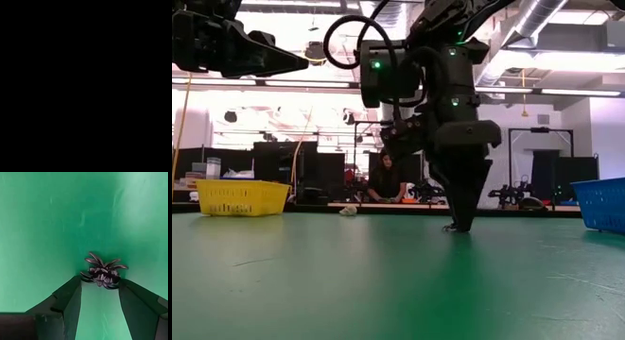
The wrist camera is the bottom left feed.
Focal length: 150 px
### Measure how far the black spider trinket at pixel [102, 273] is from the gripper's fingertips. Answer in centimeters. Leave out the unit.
1.2

